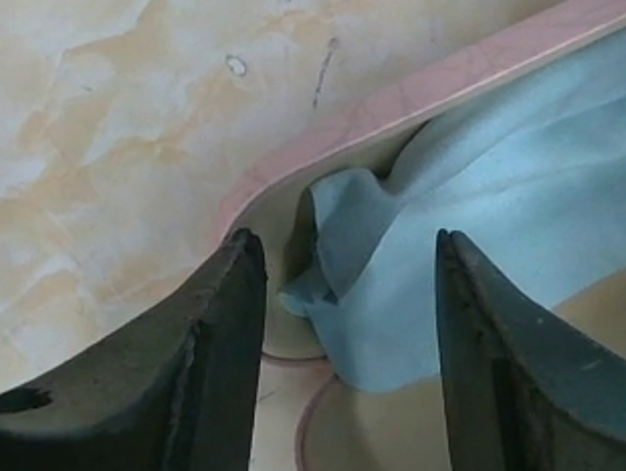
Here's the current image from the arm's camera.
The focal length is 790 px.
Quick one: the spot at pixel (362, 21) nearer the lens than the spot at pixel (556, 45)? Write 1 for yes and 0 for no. 0
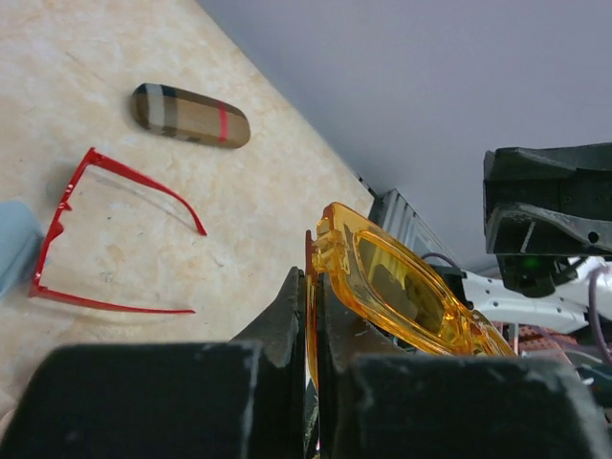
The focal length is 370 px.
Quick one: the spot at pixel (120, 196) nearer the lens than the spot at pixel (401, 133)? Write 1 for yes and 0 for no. 1
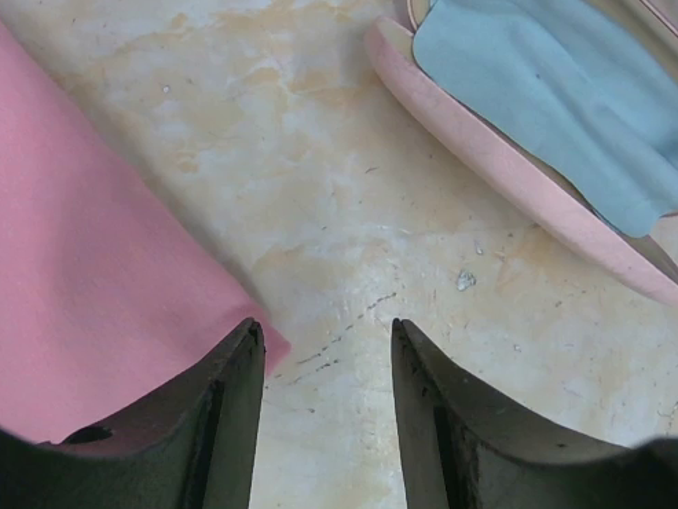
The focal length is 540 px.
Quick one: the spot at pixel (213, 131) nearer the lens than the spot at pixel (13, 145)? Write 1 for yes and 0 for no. 0
